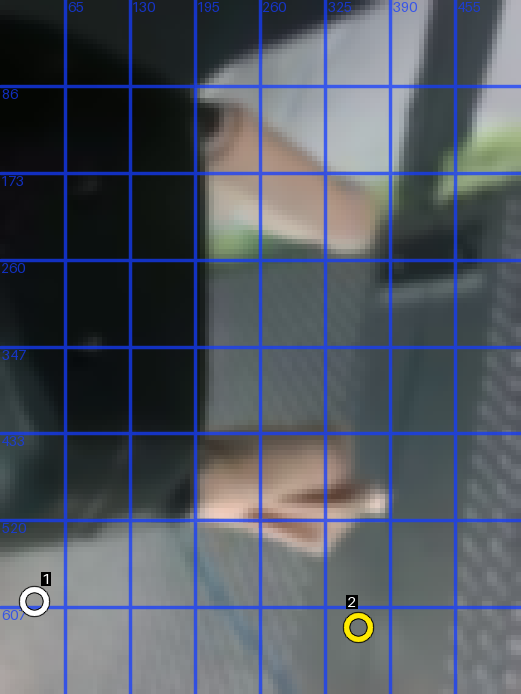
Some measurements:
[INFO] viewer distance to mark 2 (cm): 52.8
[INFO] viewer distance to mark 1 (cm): 83.1
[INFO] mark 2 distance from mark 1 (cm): 45.4
